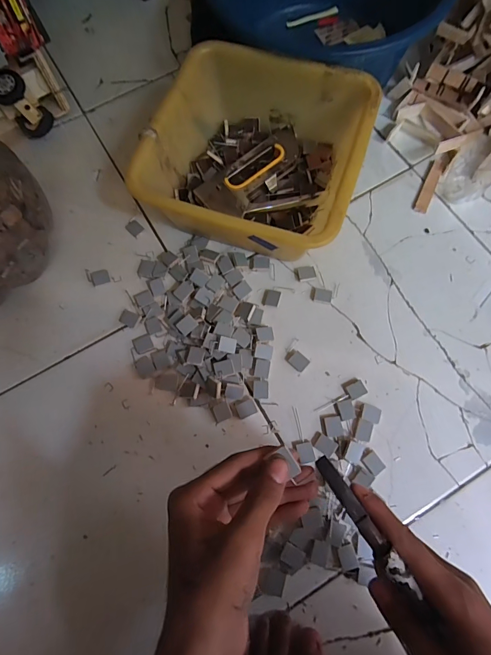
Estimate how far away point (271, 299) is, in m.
0.510
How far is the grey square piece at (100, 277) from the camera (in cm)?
53.2
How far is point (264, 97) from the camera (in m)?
0.453
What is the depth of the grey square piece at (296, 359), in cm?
48.8
